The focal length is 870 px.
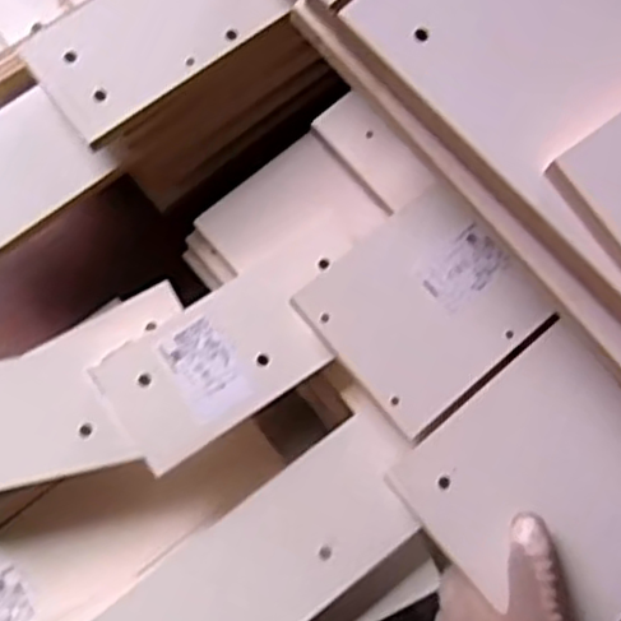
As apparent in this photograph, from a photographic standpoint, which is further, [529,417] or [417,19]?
[529,417]

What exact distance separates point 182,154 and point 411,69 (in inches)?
8.42

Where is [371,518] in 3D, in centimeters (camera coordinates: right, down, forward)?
(3.7, 12.6, 53.9)

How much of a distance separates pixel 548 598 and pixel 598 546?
5.5 centimetres

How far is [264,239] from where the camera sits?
0.58 metres

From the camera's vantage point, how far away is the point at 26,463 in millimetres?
556

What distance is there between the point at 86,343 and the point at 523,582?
30.4 centimetres

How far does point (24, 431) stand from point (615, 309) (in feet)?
1.19

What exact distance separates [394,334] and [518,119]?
152 mm

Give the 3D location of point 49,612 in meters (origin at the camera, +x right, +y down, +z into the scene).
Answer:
(-0.161, 0.185, 0.559)

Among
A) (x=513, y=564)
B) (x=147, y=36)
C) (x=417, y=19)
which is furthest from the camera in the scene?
(x=147, y=36)

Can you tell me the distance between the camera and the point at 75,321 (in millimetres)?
610

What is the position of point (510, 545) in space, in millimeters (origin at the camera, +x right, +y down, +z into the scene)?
(113, 131, 495)

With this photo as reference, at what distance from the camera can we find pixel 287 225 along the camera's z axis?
23.01 inches

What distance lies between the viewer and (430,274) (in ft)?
1.75

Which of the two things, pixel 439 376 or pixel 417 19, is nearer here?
pixel 417 19

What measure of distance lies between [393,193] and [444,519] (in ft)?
0.70

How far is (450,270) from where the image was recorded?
0.53 meters

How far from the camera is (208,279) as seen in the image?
23.78 inches

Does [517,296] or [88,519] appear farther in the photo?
[88,519]

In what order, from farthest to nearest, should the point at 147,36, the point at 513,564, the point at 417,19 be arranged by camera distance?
the point at 147,36, the point at 513,564, the point at 417,19

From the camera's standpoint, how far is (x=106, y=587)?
1.846ft

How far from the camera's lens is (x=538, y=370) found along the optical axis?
1.689ft
